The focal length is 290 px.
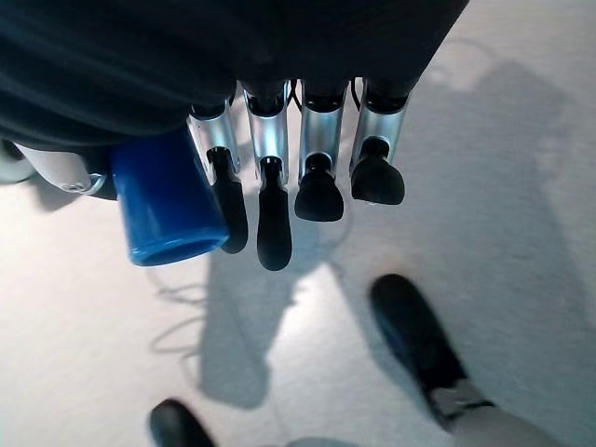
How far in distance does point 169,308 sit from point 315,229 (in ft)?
0.798

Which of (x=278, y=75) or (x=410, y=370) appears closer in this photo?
(x=278, y=75)

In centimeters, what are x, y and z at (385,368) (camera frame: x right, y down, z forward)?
(13.7, 17.8, 40.2)

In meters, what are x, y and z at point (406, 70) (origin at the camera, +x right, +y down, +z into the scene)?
(0.032, -0.043, 0.077)

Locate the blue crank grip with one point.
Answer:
(167,200)

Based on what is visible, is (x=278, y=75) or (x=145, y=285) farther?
(x=145, y=285)

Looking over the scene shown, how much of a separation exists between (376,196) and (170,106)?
8.4 centimetres

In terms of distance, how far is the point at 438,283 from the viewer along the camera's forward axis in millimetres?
398

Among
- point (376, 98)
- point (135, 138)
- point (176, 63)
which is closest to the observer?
point (176, 63)

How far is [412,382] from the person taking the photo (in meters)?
0.397

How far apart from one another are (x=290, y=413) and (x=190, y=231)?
0.422 metres

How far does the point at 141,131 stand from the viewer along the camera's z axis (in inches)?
2.47

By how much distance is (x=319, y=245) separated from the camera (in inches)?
16.41

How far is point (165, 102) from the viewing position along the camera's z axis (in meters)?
0.059

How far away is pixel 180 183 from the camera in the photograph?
0.076 metres

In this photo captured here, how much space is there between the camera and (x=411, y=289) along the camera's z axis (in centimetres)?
40.1

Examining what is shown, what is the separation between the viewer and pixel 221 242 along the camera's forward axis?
0.266 ft

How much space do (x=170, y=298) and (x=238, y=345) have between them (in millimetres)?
122
